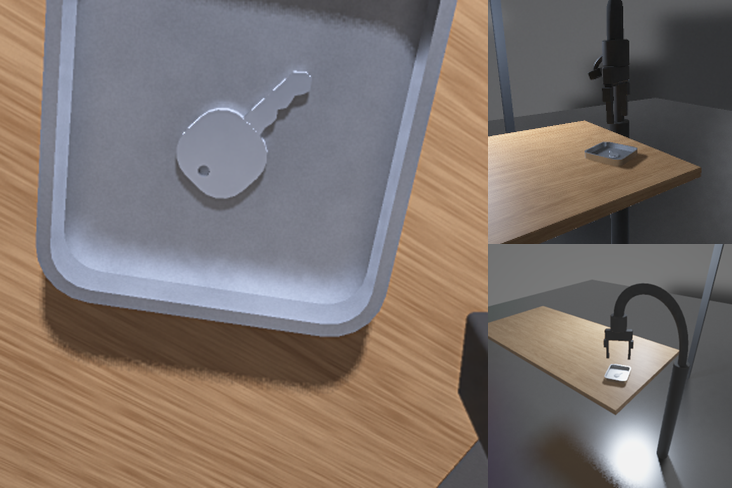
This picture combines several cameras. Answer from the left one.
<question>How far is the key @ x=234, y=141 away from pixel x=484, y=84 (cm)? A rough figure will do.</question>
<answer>8 cm.</answer>
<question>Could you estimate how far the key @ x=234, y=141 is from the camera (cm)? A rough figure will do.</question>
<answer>23 cm.</answer>
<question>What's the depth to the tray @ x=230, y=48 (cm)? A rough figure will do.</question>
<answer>22 cm.</answer>
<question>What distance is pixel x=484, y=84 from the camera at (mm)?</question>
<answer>224 mm.</answer>
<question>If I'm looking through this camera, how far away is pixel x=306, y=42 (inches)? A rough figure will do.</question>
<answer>9 in.</answer>
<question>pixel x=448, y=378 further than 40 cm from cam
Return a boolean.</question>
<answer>False</answer>
